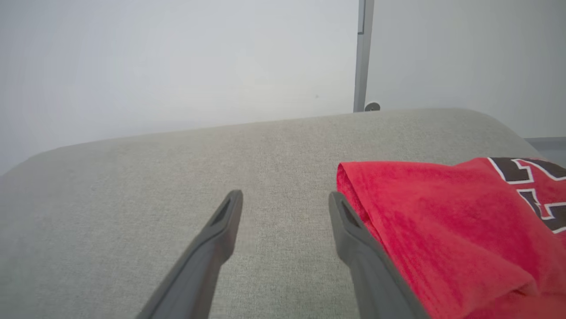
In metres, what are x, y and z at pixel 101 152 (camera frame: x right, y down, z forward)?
(-0.374, -0.048, 0.444)

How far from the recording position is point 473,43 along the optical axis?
51.2 centimetres

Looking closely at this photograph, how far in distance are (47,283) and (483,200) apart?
44.3 centimetres

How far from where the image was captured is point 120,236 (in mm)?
257

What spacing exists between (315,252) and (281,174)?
0.383 ft

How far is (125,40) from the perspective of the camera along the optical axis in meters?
0.544

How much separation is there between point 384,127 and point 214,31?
454mm

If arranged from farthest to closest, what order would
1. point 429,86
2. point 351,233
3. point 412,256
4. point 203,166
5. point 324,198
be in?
point 429,86, point 203,166, point 324,198, point 412,256, point 351,233

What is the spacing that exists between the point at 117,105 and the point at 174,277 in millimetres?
810

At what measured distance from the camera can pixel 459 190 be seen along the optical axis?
0.184 m

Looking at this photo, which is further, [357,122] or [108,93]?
[108,93]

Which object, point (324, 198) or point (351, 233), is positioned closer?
point (351, 233)

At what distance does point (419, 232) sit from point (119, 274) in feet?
0.948

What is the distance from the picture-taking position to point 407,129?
0.338 meters

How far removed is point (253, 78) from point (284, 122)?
0.770 feet

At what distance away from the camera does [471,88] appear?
58.3 centimetres

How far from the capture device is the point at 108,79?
0.612 m

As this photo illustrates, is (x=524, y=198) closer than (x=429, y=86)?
Yes

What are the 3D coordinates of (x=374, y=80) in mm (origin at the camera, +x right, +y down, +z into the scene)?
(254, -262, 599)

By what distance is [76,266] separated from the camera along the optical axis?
239mm

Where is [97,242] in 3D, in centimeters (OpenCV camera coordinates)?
(-22.5, 8.1, 25.8)

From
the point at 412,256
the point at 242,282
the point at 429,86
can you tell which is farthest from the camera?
the point at 429,86

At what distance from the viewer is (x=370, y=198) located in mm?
200
